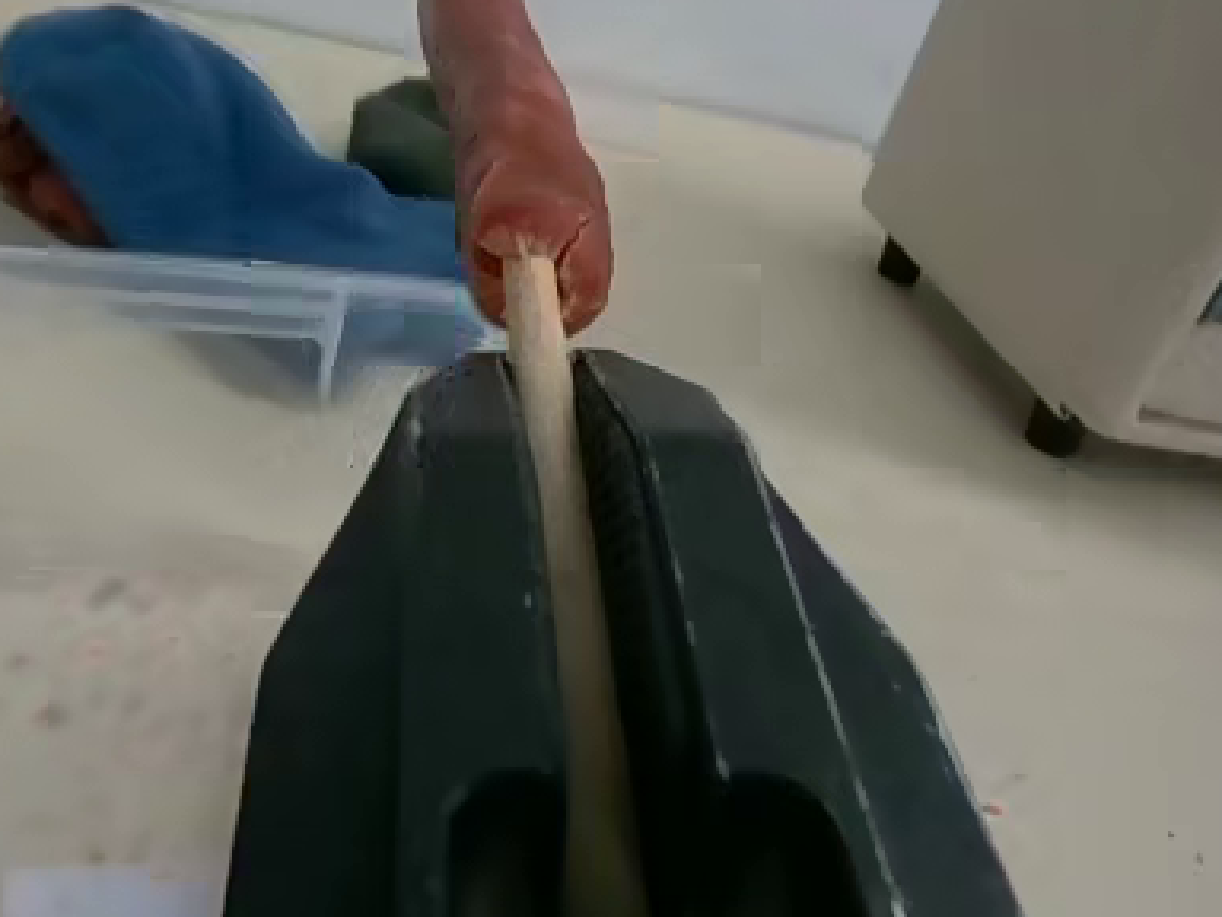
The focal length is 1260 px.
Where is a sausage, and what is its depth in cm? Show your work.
Location: (529, 186)
Opposite edges: (457, 154), (575, 131)
Size in pixels = √((575 - 457)² + (154 - 131)²) = 120 px
Physical size ≈ 1.2 cm
Depth = focal length · physical size / size in pixels = 1260 · 1.2 / 120 = 12.6 cm
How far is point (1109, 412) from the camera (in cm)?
37.0
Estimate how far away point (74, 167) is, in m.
0.364
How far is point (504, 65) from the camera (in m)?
0.144
